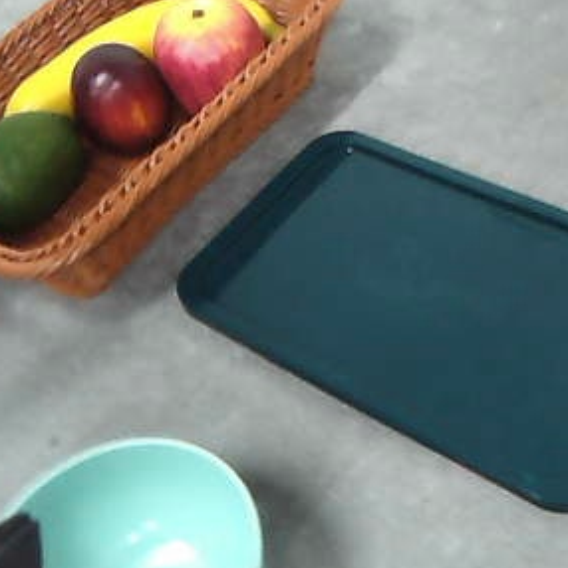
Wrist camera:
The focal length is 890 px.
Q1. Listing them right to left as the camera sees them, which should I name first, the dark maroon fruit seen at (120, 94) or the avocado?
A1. the dark maroon fruit

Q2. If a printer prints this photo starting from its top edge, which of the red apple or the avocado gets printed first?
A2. the red apple

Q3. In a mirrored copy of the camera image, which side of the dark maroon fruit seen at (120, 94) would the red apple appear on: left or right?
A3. left

